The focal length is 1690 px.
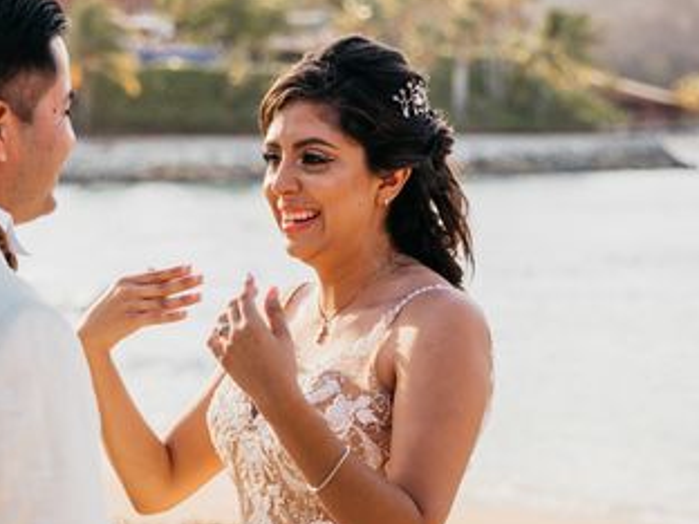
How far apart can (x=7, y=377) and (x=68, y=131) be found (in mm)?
368

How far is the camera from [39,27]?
1.99 metres

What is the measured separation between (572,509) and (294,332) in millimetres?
9253

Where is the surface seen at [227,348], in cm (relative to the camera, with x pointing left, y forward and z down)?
(18, 247, 13)

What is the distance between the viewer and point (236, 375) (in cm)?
246

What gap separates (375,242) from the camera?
113 inches

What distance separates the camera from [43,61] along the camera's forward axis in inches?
78.5

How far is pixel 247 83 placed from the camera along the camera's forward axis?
72465 millimetres

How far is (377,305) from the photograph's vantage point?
9.05ft

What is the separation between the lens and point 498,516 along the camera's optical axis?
35.8 ft

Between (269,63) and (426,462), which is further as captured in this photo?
(269,63)

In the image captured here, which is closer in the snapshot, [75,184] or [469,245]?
[469,245]

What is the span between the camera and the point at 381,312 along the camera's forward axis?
2.73m

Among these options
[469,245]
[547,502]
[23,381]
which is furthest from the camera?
[547,502]

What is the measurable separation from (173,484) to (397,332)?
62cm

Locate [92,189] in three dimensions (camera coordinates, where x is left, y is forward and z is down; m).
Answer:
(10.10, 66.59, -2.87)

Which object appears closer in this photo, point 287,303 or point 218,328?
point 218,328

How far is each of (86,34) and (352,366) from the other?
64473mm

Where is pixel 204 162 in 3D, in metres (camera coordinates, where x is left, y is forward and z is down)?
(6.00, 70.32, -4.13)

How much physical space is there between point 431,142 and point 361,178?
0.14 m

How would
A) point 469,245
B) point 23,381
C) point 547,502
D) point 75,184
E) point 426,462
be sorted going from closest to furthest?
point 23,381 < point 426,462 < point 469,245 < point 547,502 < point 75,184

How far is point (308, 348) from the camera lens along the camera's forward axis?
2878 millimetres

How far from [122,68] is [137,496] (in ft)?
213
